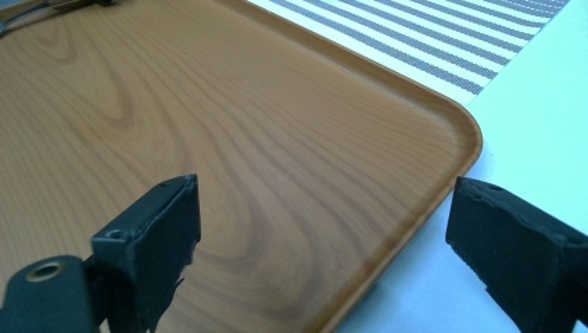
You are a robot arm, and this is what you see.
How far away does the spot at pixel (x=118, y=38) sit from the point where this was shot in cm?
25.4cm

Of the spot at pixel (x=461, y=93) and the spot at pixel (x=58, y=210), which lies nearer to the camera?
The spot at pixel (x=58, y=210)

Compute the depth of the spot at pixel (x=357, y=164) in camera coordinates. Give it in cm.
16.2cm

